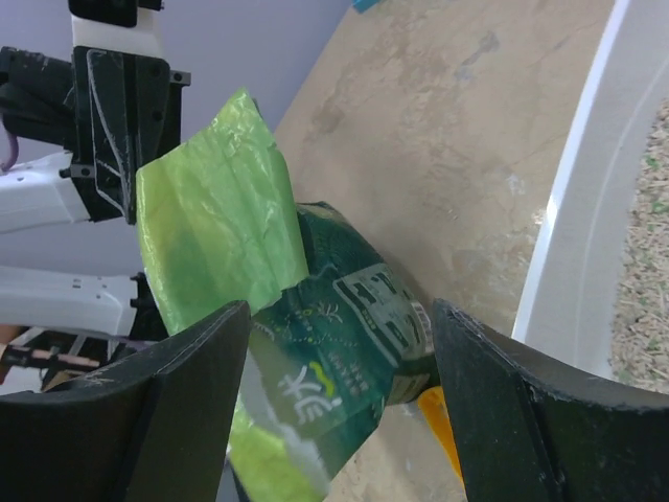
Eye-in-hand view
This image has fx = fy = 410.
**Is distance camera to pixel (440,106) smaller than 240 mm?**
Nope.

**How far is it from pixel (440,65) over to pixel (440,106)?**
Roughly 59 mm.

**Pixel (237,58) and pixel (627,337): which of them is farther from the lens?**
Pixel (237,58).

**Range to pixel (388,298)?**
Roughly 305 mm.

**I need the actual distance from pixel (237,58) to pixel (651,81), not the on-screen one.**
Roughly 602 mm.

